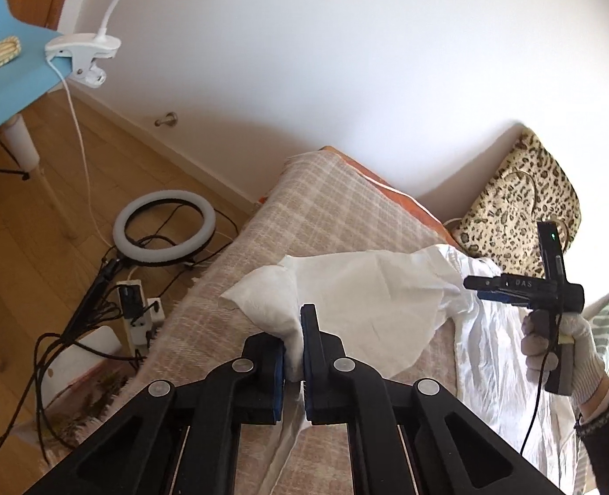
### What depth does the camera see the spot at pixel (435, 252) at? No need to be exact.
40 cm.

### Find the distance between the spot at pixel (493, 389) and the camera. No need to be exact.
25 cm.

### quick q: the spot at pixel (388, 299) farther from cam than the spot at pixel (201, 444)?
Yes.

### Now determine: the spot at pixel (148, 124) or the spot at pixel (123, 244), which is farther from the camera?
The spot at pixel (148, 124).

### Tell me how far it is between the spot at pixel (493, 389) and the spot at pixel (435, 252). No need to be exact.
23 cm.

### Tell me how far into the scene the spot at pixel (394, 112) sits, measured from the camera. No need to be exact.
54 cm.

